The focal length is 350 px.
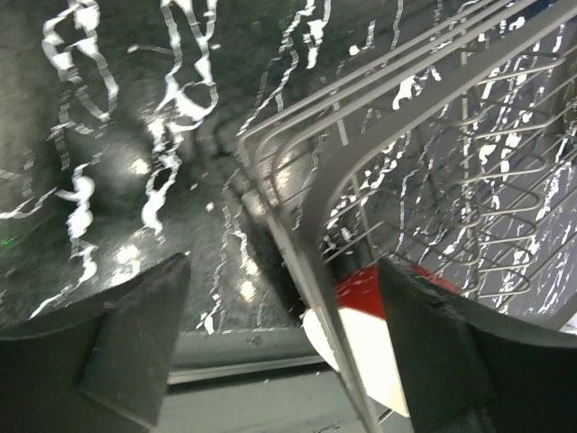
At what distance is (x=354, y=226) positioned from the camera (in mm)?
266

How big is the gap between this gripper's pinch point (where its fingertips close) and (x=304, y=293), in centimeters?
11.0

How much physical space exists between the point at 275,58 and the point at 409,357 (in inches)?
6.46

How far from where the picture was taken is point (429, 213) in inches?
12.04

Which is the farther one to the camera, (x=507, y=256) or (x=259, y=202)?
(x=507, y=256)

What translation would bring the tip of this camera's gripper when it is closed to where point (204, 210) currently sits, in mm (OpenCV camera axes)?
(-46, -24, 49)

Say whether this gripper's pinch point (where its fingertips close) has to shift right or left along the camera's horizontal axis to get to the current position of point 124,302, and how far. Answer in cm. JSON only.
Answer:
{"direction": "left", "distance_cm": 4.2}

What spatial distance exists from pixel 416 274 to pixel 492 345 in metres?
0.053

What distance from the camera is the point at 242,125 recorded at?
0.644 feet

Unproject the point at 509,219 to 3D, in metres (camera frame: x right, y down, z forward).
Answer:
(0.251, 0.000, 0.398)

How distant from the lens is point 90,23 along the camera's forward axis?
147mm

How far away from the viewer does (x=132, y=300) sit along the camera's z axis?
0.309ft

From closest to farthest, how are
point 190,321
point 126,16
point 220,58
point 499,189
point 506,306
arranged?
point 126,16 → point 220,58 → point 190,321 → point 499,189 → point 506,306

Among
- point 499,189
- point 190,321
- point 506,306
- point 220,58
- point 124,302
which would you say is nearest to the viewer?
point 124,302

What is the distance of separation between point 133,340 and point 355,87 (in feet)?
0.653

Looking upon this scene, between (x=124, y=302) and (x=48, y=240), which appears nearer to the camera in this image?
(x=124, y=302)

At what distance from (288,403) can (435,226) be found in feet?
0.658

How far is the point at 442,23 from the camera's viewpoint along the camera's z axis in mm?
253

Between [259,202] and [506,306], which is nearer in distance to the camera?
[259,202]

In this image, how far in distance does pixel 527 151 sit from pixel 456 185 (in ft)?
0.381

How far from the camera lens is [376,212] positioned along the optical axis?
275 mm

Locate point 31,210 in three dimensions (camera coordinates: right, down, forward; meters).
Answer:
(-0.115, -0.004, 0.155)

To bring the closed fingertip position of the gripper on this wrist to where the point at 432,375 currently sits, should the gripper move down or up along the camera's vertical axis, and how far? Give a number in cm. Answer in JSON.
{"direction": "down", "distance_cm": 2.4}

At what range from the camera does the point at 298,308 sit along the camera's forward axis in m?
0.260

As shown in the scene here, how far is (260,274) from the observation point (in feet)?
0.761

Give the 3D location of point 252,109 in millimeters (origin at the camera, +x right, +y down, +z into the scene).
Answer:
(-21, -62, 196)

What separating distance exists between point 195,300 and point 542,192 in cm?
43.0
